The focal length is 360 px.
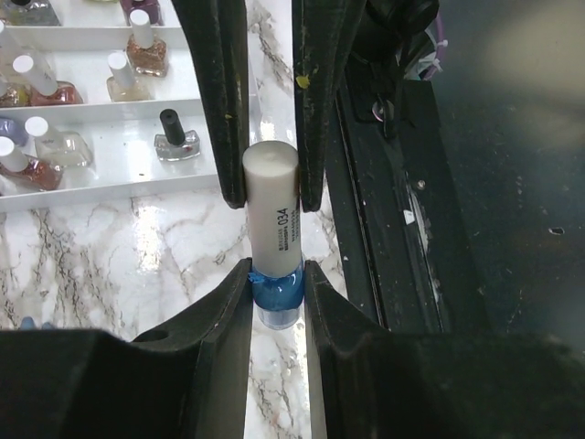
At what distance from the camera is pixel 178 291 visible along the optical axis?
0.330m

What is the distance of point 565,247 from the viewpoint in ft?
1.476

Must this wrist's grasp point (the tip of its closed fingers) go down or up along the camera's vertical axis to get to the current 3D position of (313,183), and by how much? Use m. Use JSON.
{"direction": "up", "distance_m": 0.029}

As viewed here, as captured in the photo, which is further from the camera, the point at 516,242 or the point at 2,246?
the point at 516,242

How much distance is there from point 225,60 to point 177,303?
0.952 feet

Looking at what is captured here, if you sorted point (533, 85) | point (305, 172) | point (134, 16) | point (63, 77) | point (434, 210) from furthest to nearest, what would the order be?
point (533, 85)
point (434, 210)
point (63, 77)
point (134, 16)
point (305, 172)

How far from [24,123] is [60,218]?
0.293ft

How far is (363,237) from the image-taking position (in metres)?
0.392

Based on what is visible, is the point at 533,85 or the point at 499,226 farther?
the point at 533,85

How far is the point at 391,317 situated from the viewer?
376 millimetres

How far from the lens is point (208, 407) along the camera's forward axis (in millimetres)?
68

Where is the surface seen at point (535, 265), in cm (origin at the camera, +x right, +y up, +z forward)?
(29.4, -5.1, 43.3)

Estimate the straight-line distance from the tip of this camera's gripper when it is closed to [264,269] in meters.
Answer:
0.032

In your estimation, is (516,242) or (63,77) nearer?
(63,77)

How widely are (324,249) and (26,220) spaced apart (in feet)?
0.905

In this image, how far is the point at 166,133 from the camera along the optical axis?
11.88 inches

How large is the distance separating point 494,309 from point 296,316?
1.170 ft

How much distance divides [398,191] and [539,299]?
0.215m

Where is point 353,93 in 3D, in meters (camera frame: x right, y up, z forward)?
(0.069, 0.153, 0.421)

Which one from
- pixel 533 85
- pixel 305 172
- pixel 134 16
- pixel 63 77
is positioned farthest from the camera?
pixel 533 85

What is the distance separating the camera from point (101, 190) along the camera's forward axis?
30.6 cm

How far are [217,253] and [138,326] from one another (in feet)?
0.309

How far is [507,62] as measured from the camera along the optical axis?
50.1 cm

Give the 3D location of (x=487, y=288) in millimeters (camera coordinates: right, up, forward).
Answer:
(222, -74, 409)

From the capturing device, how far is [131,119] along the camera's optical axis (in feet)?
1.151

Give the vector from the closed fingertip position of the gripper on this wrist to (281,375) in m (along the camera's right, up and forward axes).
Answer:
(-0.006, -0.124, 0.186)

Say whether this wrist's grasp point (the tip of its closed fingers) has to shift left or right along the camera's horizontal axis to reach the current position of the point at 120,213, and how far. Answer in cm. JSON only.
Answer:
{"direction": "left", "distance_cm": 15.7}
